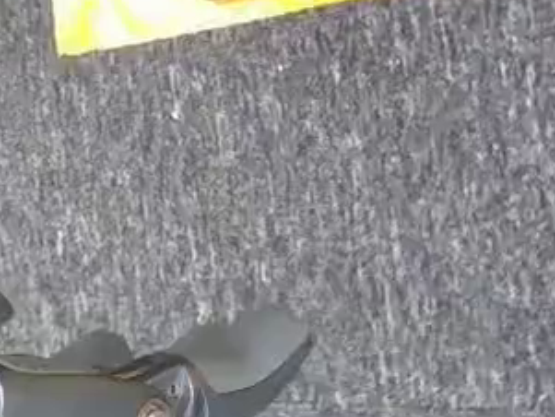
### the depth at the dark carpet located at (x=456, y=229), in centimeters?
Looks like 56.9 cm.

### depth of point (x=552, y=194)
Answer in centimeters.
I'd estimate 55.0 cm.

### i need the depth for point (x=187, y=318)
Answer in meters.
Somewhere near 0.635 m.

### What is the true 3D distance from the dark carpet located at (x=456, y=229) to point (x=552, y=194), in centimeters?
Just about 6.1 cm.

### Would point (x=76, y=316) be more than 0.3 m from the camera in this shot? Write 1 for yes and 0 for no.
1

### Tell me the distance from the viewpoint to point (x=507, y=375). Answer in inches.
Estimated at 22.2 in.

